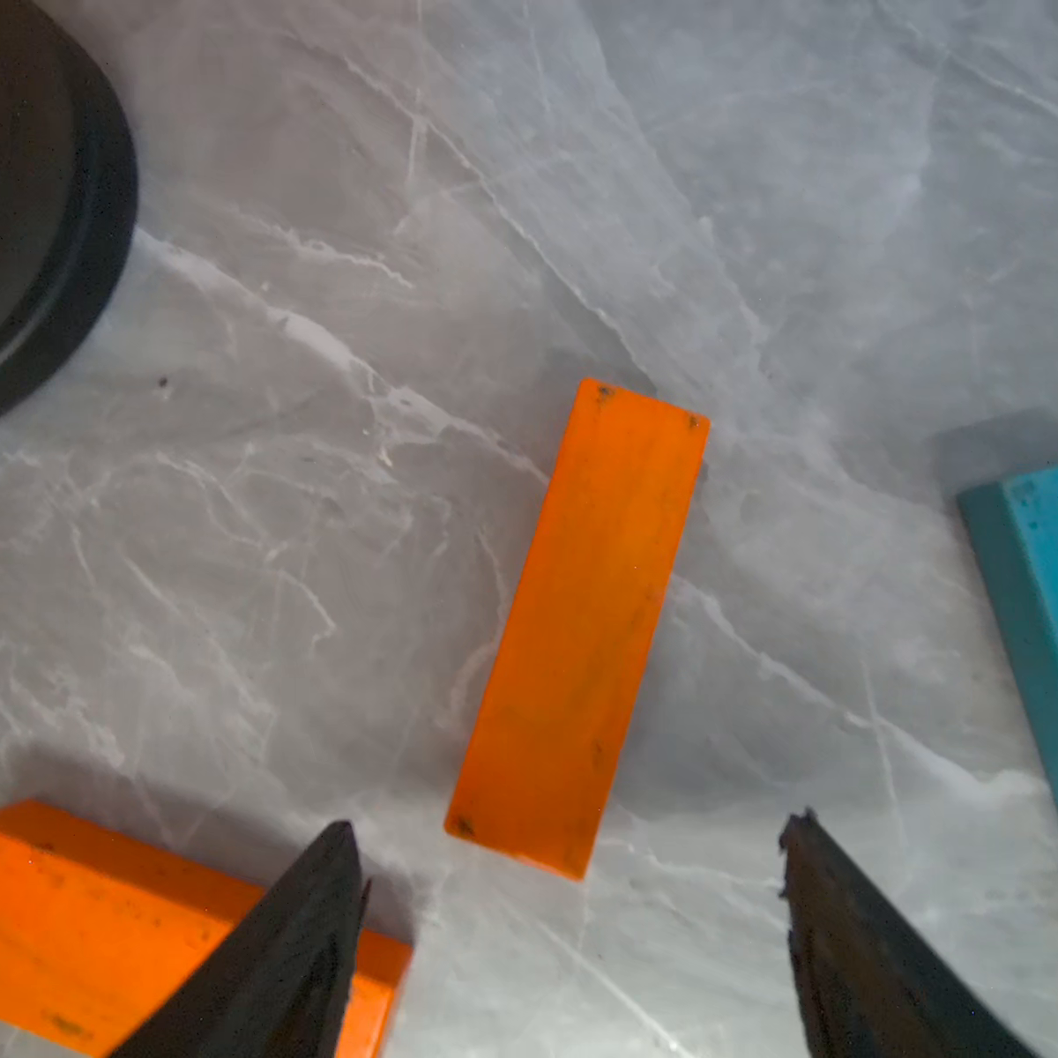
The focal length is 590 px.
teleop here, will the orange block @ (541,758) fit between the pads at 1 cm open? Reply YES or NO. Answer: NO
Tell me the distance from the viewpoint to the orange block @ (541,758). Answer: Around 11.6 cm.
